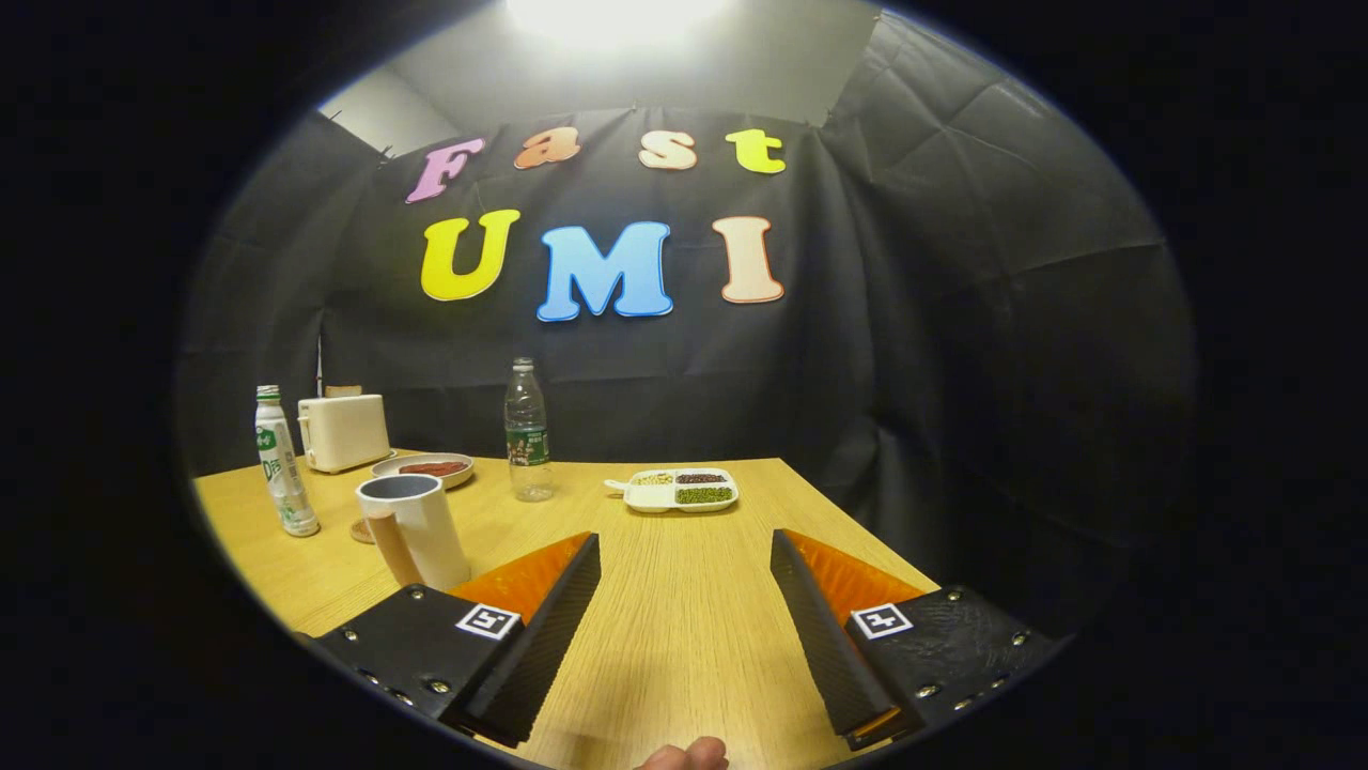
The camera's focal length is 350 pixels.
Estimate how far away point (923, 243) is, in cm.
63.2
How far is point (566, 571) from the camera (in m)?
0.108
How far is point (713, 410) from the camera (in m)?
0.854
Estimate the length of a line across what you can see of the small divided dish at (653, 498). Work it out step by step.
Real size ≈ 16.4 cm
Edges: (622, 492), (739, 489)
Size in pixels = √((739 − 622)² + (492 − 489)²) = 117 px
